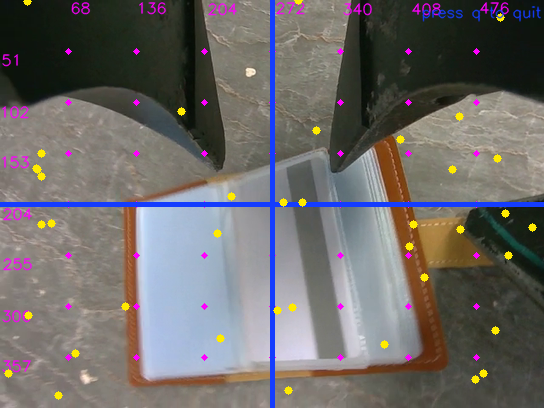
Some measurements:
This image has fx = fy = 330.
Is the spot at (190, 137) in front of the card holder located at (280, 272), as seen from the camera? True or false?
True.

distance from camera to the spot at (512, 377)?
0.131 metres.

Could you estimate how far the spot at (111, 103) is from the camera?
0.075 metres.

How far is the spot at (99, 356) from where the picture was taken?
0.191 metres.

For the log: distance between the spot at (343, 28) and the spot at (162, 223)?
0.151 metres.

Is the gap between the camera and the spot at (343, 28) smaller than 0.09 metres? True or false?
False.

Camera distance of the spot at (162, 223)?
0.190 metres.

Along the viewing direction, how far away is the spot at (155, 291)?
0.183 metres.

